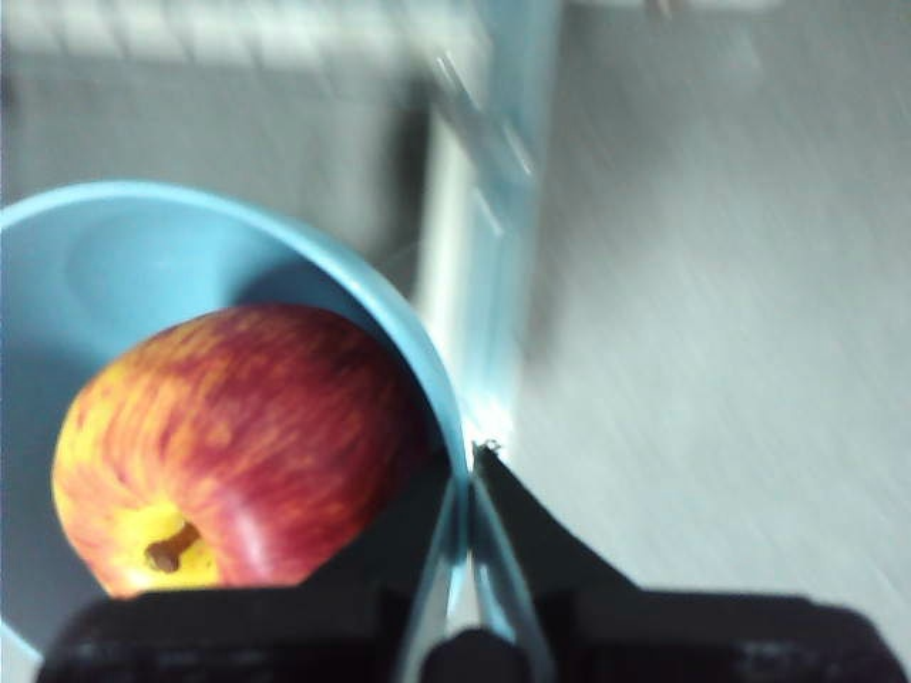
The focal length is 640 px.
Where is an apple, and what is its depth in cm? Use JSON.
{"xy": [248, 437], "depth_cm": 11.5}
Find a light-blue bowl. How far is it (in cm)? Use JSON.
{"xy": [108, 262], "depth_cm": 14.6}
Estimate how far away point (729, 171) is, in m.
0.236
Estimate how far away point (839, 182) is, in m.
0.228
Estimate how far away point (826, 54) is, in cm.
22.3
